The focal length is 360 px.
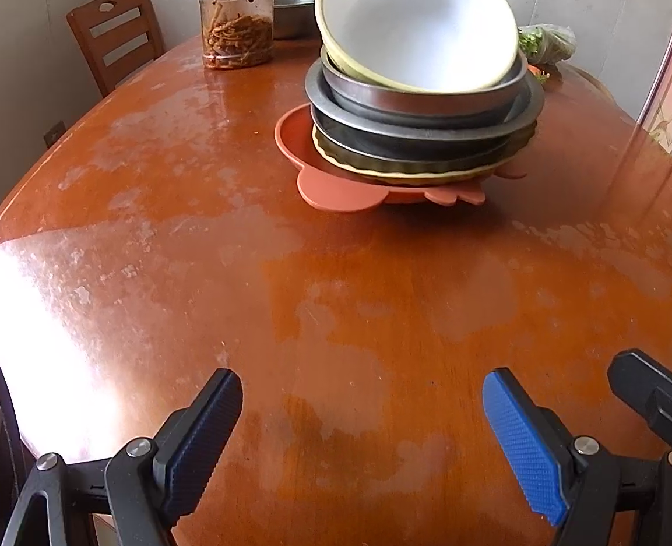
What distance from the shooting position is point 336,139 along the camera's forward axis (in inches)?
7.03

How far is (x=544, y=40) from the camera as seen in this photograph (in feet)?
1.555

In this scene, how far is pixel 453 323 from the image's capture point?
0.162m

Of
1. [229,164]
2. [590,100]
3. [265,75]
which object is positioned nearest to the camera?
[229,164]

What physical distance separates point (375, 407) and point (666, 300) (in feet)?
0.736

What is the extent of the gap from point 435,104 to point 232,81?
31.4cm

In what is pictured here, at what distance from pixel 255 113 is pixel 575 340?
0.306 m

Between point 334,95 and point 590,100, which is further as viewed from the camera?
point 590,100

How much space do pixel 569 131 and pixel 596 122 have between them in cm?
11.6

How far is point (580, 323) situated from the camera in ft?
0.530

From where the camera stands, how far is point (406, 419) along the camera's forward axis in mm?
132

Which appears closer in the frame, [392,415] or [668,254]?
[392,415]

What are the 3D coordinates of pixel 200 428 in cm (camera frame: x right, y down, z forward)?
(-3.6, 4.0, 8.3)

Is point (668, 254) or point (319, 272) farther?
point (668, 254)

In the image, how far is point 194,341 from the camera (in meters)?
0.152

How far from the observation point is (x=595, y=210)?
23.3 centimetres

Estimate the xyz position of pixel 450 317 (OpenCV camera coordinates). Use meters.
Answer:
(0.054, 0.021, 0.164)

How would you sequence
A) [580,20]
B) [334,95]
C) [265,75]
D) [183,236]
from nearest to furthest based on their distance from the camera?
[334,95] < [183,236] < [265,75] < [580,20]

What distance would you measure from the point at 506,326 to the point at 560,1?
57.21 inches

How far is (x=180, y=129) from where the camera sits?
28.3cm

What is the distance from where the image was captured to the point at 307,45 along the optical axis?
0.469m

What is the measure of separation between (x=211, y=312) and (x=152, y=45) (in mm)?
1333

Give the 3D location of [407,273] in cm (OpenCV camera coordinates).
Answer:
(3.6, 0.0, 18.1)
